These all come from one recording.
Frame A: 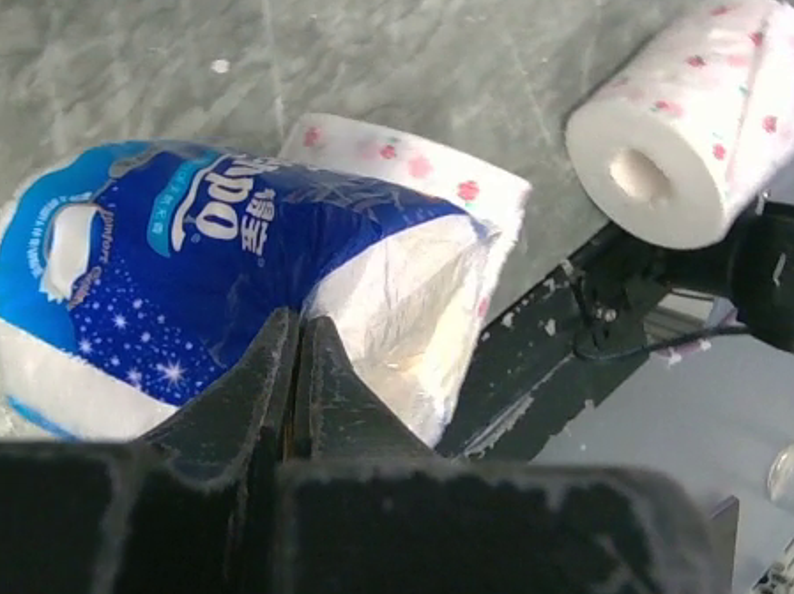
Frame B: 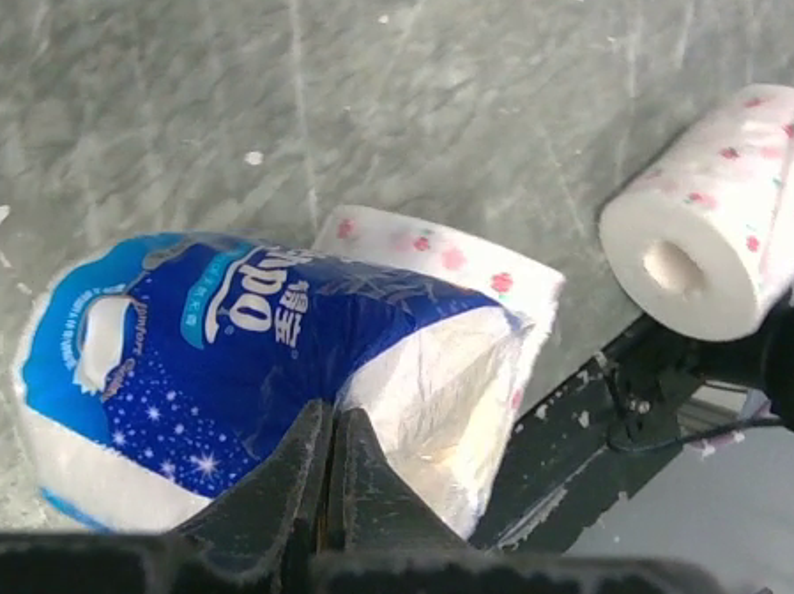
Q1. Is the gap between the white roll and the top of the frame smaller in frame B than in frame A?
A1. no

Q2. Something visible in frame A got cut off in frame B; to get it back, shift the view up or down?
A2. down

